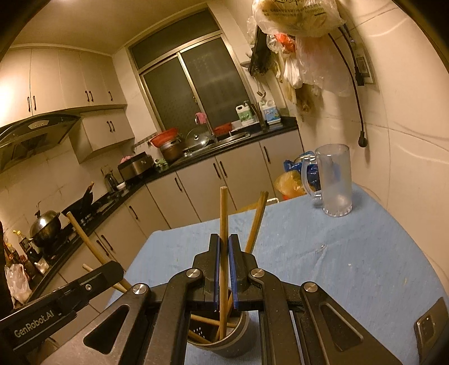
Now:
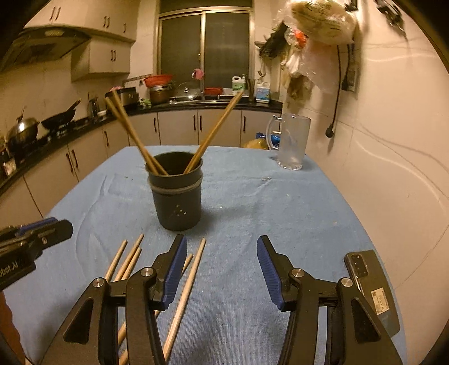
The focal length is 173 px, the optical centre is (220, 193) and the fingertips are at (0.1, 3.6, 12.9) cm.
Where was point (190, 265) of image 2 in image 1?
out of view
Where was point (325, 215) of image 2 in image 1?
[395, 275]
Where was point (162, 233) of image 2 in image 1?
[219, 361]
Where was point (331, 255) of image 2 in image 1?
[402, 330]
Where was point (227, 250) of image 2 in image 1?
out of view
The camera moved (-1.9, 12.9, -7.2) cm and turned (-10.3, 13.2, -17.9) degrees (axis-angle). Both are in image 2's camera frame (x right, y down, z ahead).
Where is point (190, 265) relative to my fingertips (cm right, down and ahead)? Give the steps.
Match in image 1: out of view, so can't triangulate
Depth by eye ≈ 21.1 cm
Right of the camera ≈ -3.9 cm
Down from the camera ≈ 9.4 cm
Offset = (right, down, depth) - fingertips = (-3.9, 9.4, 21.1) - (0.1, 3.6, 12.9) = (-4.0, 5.8, 8.2) cm
Between the fingers? no
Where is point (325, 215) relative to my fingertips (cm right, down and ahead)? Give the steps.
Match in image 1: (395, 275)
Lens distortion: too large to triangulate
Depth by eye ≈ 29.5 cm
Right of the camera ≈ 20.9 cm
Down from the camera ≈ 4.2 cm
Offset = (right, down, depth) - fingertips = (20.9, 4.2, 29.5) - (0.1, 3.6, 12.9) = (20.8, 0.6, 16.6) cm
Between the fingers? no
